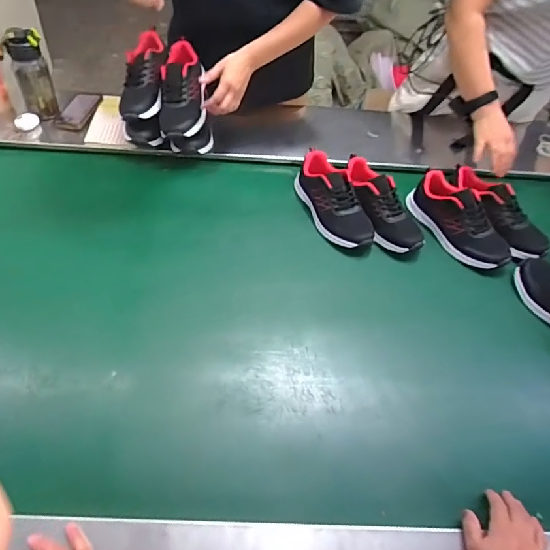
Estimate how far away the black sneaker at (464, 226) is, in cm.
92.1
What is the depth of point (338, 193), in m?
0.888
